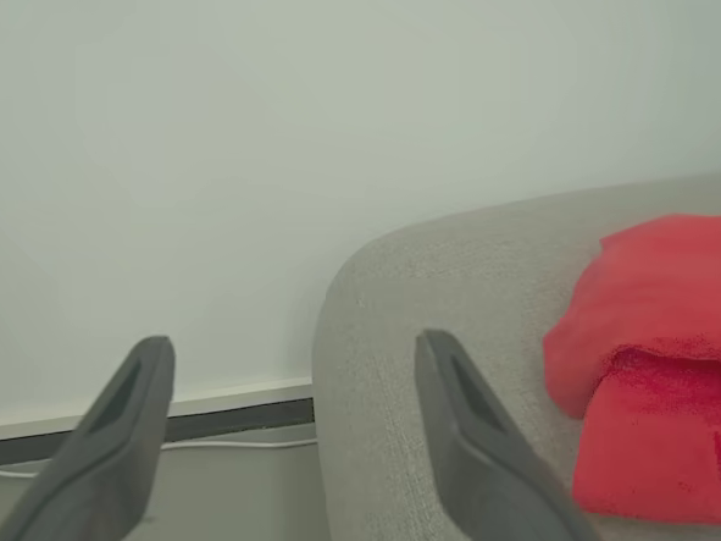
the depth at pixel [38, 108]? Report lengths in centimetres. approximately 53.1 centimetres
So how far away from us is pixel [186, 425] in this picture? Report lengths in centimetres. approximately 75.3 centimetres
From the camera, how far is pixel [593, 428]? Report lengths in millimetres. approximately 233 millimetres
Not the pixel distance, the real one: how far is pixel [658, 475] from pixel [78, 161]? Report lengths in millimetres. approximately 543 millimetres
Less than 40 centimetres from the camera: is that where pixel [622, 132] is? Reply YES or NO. NO
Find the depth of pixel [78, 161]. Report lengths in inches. approximately 22.2 inches
